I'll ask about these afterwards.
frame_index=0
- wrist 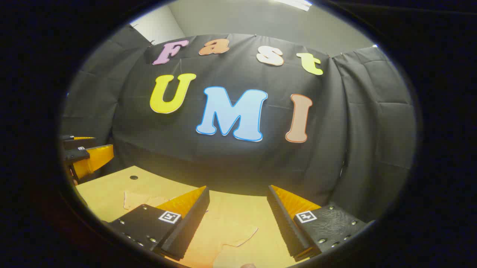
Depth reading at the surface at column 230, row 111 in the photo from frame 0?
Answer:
0.606 meters.
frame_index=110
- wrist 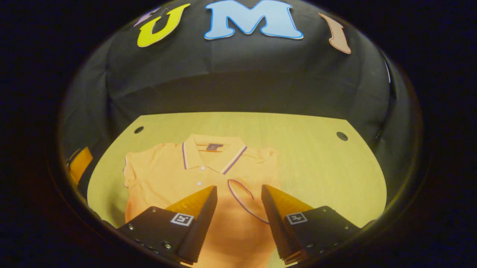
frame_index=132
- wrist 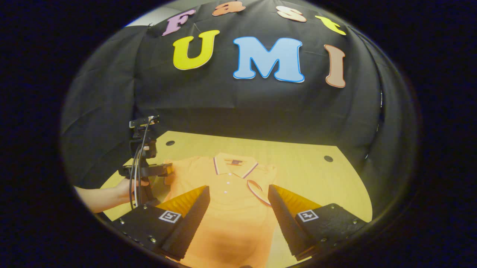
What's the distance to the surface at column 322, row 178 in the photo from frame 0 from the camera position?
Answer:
0.556 meters.
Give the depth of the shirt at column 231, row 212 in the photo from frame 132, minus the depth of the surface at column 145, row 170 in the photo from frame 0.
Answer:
-0.333 meters.
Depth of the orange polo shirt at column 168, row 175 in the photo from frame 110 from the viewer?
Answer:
0.216 meters.
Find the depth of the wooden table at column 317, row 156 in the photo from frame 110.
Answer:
0.254 meters.
